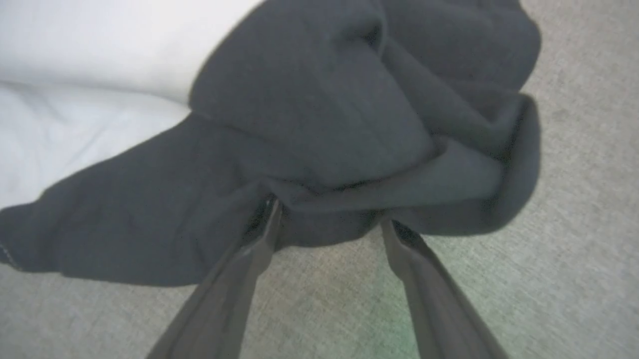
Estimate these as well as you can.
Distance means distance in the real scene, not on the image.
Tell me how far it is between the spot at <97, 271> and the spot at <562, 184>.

19.8 cm.

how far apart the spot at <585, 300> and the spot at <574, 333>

1.3 cm.

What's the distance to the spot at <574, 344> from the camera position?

8.9 cm.

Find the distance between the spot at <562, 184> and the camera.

9.8 cm.

